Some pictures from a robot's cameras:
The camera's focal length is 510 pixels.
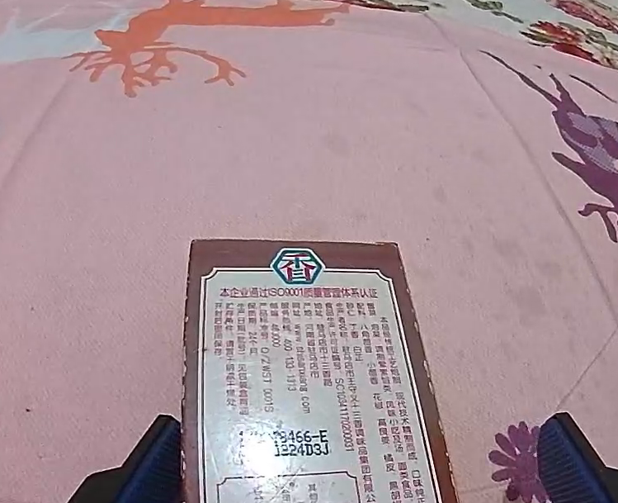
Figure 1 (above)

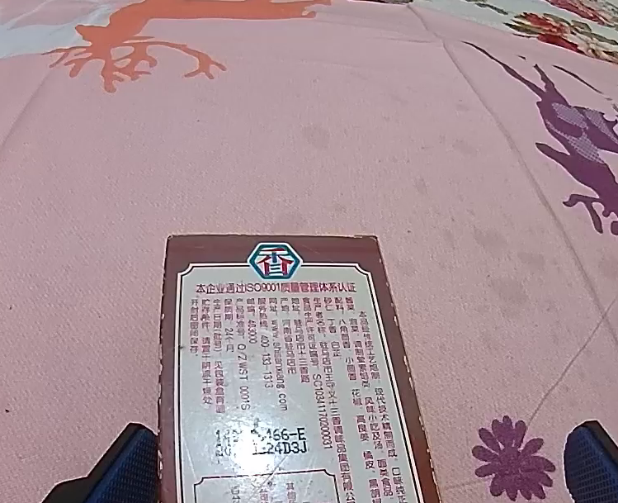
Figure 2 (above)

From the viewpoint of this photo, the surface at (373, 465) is 9.9 cm away.
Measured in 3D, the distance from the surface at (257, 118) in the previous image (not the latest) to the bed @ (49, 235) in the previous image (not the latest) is 10.8 cm.
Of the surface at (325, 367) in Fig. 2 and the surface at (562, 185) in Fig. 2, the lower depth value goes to the surface at (325, 367) in Fig. 2.
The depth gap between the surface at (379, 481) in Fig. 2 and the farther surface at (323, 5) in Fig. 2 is 27.1 cm.
